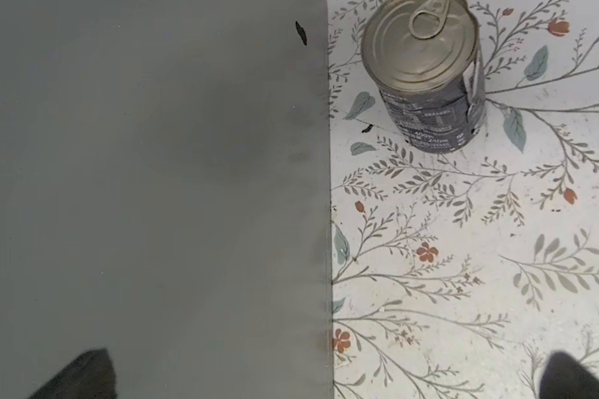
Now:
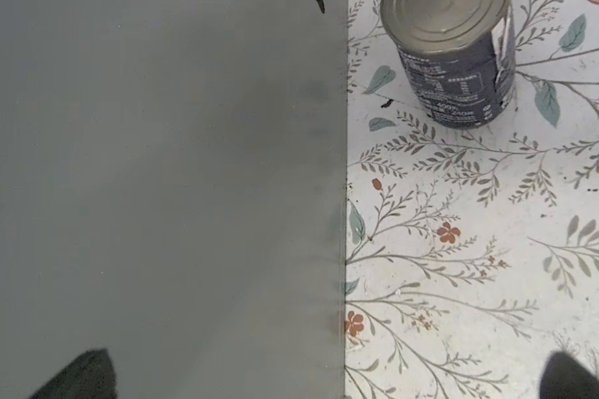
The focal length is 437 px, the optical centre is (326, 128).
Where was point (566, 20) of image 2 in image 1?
[531, 50]
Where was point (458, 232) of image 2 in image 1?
[435, 251]
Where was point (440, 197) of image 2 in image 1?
[419, 218]
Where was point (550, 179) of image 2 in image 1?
[518, 200]
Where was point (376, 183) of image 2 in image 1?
[359, 206]
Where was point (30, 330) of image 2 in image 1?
hidden
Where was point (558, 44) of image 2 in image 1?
[523, 73]
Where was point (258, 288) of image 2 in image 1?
[255, 319]
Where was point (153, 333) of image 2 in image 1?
[166, 376]
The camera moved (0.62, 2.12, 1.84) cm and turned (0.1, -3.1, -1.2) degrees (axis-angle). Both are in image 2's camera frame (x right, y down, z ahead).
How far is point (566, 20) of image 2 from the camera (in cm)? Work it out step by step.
Same point in image 1: (531, 50)
Lens distortion: small, but non-square pixels can throw off triangulation
Depth ≈ 32.9 cm
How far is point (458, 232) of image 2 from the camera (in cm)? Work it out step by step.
Same point in image 1: (435, 251)
Lens distortion: small, but non-square pixels can throw off triangulation
Depth ≈ 30.4 cm
